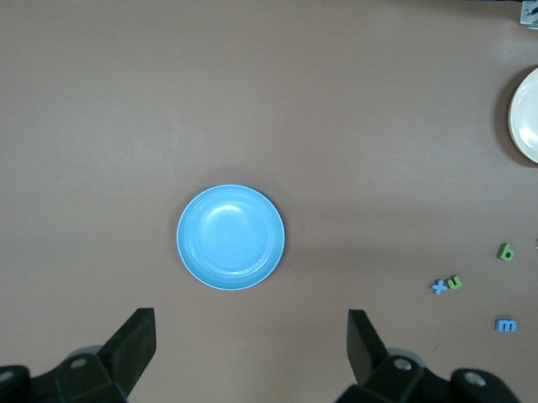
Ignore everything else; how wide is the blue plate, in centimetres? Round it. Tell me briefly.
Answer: 20 centimetres
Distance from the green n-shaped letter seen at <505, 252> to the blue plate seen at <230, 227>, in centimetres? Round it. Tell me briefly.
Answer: It's about 55 centimetres.
